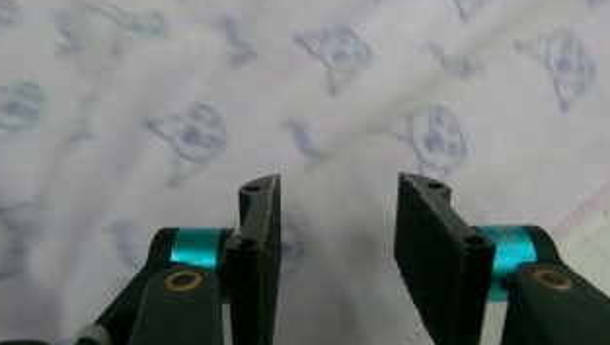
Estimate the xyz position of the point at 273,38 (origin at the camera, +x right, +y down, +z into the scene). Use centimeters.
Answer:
(-1.2, -5.0, 16.1)

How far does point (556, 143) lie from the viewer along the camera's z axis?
13.6cm

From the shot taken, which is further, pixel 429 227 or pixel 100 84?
pixel 100 84

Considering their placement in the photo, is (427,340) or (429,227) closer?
(429,227)

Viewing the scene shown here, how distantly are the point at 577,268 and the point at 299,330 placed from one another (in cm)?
7.9

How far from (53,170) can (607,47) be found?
0.640 feet

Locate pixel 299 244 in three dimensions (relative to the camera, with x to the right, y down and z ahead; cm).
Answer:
(-0.2, 2.1, 12.2)

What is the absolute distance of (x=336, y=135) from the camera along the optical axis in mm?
139

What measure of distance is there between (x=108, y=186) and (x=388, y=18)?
0.383 feet

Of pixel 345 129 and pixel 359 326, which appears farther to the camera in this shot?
pixel 345 129

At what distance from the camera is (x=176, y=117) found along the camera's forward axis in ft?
0.475

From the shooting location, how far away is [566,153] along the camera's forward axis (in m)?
0.134

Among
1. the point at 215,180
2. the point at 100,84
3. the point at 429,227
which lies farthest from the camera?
the point at 100,84

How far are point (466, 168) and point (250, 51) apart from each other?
3.40 inches

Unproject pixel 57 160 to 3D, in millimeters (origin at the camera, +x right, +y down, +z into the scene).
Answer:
(-82, -4, 138)

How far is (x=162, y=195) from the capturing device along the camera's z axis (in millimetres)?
131

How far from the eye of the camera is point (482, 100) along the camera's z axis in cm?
14.4

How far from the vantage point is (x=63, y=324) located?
11.2 centimetres

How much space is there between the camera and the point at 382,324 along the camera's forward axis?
0.111 m

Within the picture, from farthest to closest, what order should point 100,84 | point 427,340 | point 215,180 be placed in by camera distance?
point 100,84 > point 215,180 > point 427,340

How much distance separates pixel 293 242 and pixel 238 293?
0.051 metres

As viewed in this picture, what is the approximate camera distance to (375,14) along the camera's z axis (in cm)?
16.4

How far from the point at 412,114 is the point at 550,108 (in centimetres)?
4.6
